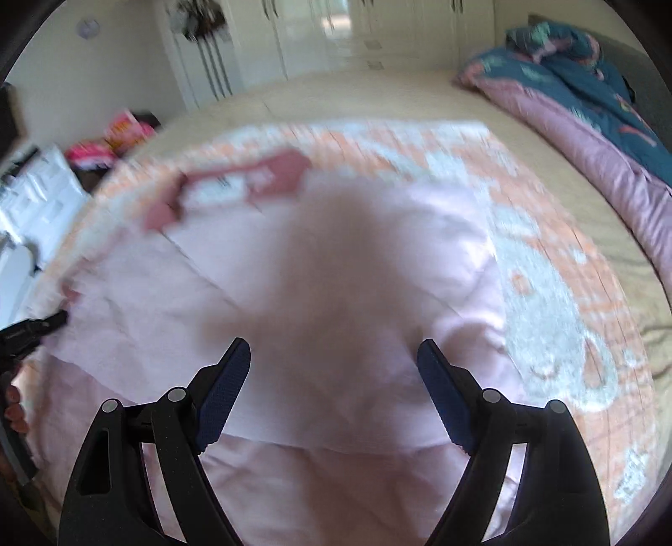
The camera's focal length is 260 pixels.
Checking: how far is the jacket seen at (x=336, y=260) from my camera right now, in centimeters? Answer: It's roughly 16.4cm from the lens.
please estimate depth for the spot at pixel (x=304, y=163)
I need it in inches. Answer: Approximately 11.1in.
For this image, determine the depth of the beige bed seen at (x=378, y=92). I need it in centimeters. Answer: 63.3cm or so.
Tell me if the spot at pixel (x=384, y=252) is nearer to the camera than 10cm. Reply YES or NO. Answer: NO
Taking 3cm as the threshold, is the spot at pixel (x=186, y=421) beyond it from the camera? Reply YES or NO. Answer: YES
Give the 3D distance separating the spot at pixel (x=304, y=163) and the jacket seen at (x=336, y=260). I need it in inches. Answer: Close to 6.8in.
